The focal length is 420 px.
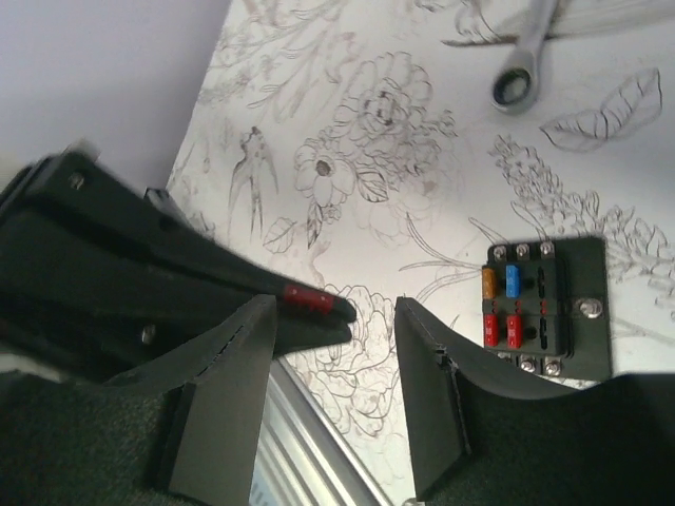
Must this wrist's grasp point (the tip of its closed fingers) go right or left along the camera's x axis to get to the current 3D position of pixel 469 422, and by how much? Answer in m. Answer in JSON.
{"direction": "right", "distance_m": 0.028}

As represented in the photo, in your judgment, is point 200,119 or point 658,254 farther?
point 200,119

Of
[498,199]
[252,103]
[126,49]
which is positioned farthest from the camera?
[126,49]

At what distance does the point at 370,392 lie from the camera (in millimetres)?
355

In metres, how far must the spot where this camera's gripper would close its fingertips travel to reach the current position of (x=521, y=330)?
0.156

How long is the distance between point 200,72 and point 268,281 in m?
0.586

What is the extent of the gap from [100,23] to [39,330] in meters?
0.566

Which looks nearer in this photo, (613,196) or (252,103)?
(613,196)

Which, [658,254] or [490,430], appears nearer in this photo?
[490,430]

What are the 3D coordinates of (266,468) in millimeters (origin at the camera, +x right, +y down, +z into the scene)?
(-80, 228, 440)

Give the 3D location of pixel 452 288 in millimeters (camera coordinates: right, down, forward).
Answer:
(84, 25, 310)

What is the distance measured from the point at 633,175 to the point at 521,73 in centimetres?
10.1

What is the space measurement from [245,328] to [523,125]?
0.847 ft

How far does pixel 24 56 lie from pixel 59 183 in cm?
54.9

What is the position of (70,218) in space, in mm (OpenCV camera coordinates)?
(-94, -13, 143)

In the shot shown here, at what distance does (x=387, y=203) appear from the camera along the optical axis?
0.361m

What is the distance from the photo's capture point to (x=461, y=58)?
323 millimetres

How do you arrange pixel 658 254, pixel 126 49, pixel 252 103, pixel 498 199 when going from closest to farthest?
1. pixel 658 254
2. pixel 498 199
3. pixel 252 103
4. pixel 126 49

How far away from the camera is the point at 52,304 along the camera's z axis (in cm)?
13.6

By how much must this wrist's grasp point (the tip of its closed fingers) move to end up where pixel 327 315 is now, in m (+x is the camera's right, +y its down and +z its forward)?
(0.000, 0.006, 0.018)

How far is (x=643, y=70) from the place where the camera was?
238 mm

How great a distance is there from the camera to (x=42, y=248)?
130 millimetres

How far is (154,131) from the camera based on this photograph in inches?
25.80

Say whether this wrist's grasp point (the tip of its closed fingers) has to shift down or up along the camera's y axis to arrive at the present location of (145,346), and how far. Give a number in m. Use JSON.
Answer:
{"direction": "down", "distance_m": 0.019}

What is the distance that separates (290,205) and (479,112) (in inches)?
8.66

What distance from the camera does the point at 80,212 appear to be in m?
0.142

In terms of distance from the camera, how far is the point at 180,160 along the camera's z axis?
0.655 m
